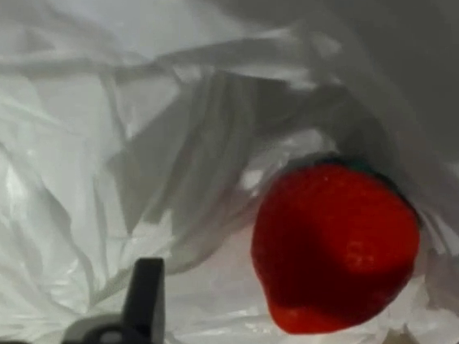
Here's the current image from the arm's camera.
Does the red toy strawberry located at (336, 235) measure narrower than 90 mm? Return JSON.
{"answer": true}
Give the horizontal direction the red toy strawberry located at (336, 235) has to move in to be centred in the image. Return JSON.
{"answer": "left"}
